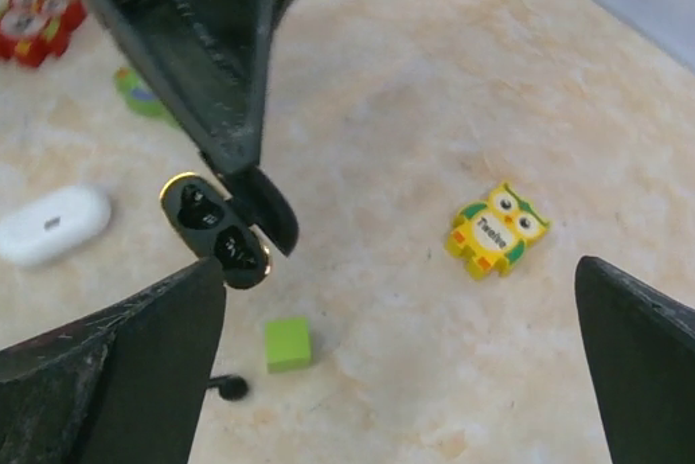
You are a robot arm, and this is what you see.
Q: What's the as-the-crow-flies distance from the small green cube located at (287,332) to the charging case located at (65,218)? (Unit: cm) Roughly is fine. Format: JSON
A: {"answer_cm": 16}
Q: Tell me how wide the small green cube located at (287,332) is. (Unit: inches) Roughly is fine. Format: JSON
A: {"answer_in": 1}
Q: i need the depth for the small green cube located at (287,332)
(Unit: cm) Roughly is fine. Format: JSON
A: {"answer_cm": 34}
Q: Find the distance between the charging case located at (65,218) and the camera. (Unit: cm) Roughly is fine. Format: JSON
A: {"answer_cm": 36}
